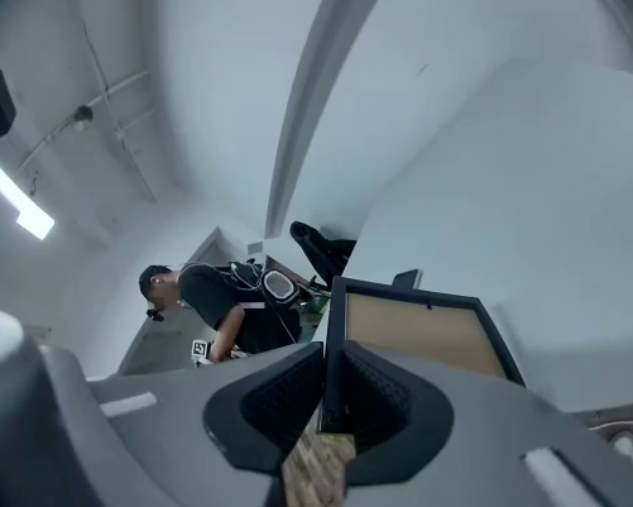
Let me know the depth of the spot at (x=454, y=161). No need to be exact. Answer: ~43 centimeters
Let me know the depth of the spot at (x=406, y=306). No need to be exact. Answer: ~14 centimeters
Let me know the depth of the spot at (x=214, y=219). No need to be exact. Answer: ~266 centimeters
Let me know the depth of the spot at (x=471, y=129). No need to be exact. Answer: ~41 centimeters
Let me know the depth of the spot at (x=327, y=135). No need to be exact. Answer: ~114 centimeters
